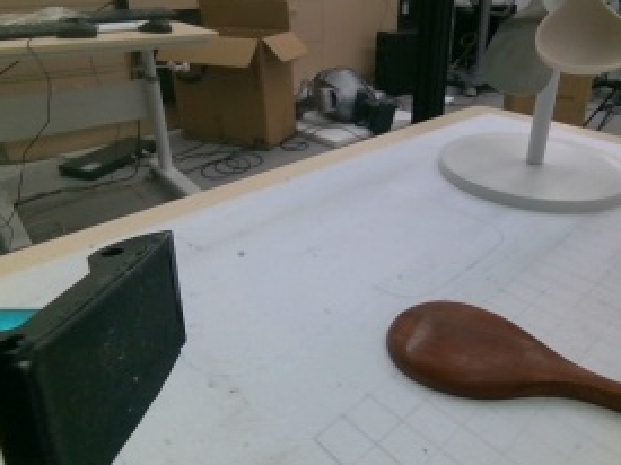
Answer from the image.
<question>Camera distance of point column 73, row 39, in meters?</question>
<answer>About 1.413 meters.</answer>
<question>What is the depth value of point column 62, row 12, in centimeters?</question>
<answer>About 165.2 centimeters.</answer>
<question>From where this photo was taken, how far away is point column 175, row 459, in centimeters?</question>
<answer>About 23.8 centimeters.</answer>
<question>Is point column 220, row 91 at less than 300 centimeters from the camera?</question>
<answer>Yes.</answer>
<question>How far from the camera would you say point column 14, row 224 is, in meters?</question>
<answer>About 1.685 meters.</answer>
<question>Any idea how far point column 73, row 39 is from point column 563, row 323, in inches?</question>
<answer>About 58.8 inches.</answer>
